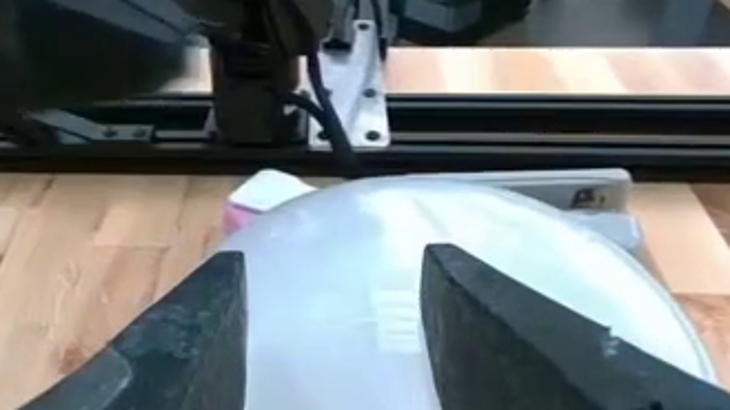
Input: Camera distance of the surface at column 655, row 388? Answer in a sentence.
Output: Relative to the camera, the surface at column 655, row 388 sits at a depth of 6.7 cm.
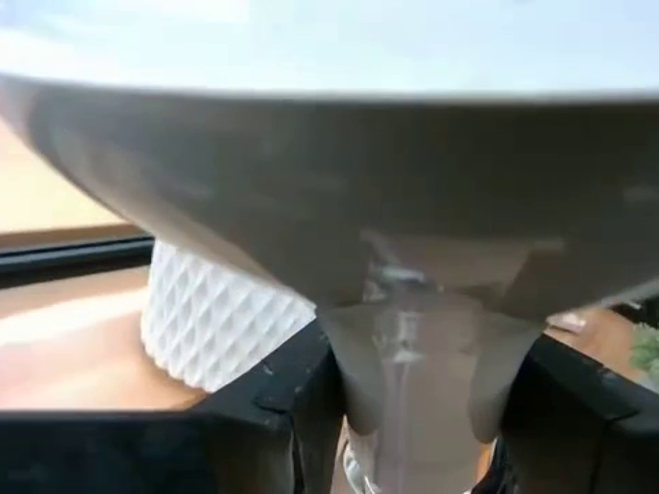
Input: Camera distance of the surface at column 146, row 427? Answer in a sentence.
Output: Relative to the camera, the surface at column 146, row 427 sits at a depth of 3.5 cm.
